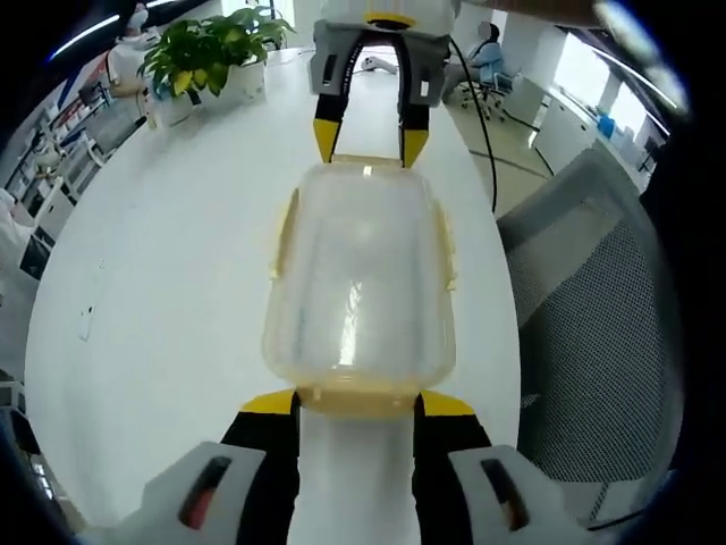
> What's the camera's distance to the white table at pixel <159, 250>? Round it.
The white table at pixel <159, 250> is at a depth of 24 centimeters.
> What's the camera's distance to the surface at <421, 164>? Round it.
The surface at <421, 164> is at a depth of 32 centimeters.
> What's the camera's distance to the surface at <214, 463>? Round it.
The surface at <214, 463> is at a depth of 5 centimeters.
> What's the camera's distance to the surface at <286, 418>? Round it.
The surface at <286, 418> is at a depth of 8 centimeters.
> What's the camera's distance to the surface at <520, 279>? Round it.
The surface at <520, 279> is at a depth of 28 centimeters.
